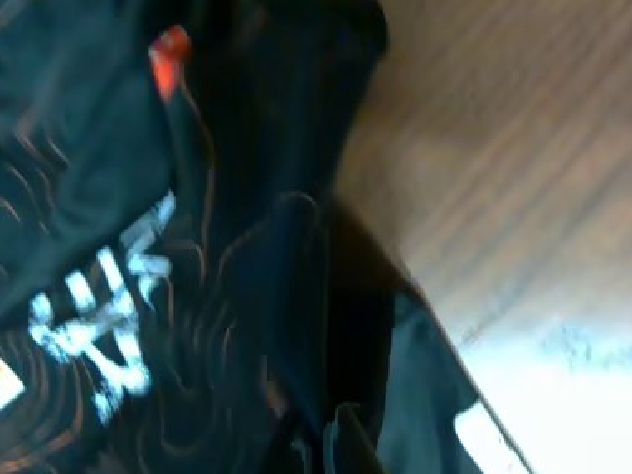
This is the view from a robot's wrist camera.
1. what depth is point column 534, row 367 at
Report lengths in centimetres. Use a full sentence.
Along the camera's viewing axis, point column 534, row 367 is 18.1 centimetres out.
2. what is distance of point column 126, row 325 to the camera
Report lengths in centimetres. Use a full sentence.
Measured from the camera, point column 126, row 325 is 21.2 centimetres away.
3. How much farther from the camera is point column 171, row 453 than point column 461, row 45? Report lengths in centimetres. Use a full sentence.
Along the optical axis, point column 171, row 453 is offset behind point column 461, row 45 by 4.7 centimetres.
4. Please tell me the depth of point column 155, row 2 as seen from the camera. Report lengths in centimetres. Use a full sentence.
The picture puts point column 155, row 2 at a depth of 18.4 centimetres.
